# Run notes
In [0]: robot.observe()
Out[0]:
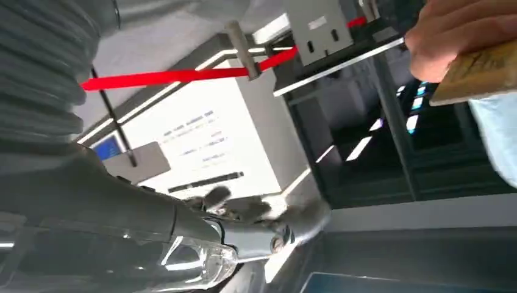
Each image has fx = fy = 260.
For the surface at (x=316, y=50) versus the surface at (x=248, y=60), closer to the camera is the surface at (x=316, y=50).
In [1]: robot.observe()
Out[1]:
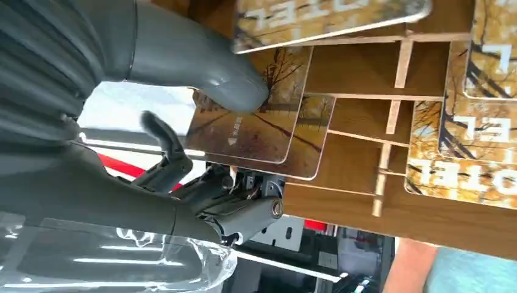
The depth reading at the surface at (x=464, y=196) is 95 mm.
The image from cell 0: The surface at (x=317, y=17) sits 1033 mm from the camera.
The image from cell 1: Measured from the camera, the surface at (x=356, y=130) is 124 mm away.
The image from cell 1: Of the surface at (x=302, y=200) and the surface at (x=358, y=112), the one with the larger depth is the surface at (x=302, y=200).
